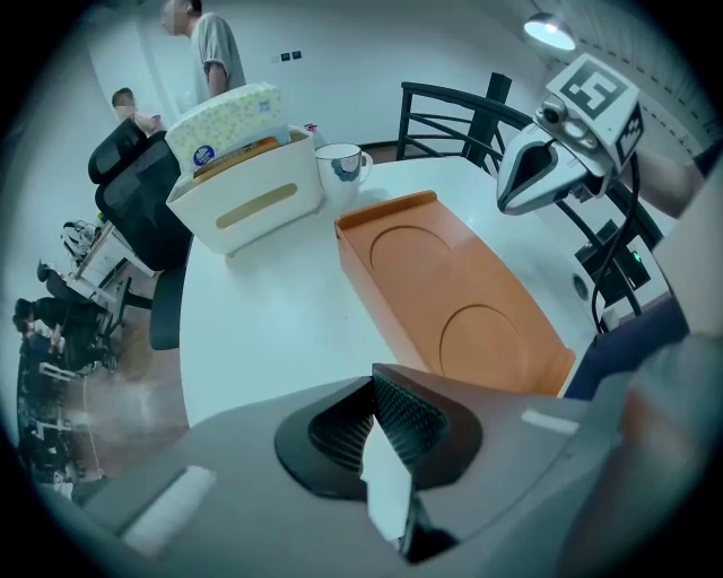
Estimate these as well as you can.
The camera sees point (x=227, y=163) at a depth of 0.135 meters.
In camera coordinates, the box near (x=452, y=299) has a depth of 0.125 meters.
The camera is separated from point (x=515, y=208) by 0.140 meters.
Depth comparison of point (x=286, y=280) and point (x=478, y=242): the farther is point (x=286, y=280).
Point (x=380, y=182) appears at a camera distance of 0.333 meters.
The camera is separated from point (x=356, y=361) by 0.163 meters.
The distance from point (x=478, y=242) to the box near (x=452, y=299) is 0.087 meters.
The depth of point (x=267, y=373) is 0.152 meters.
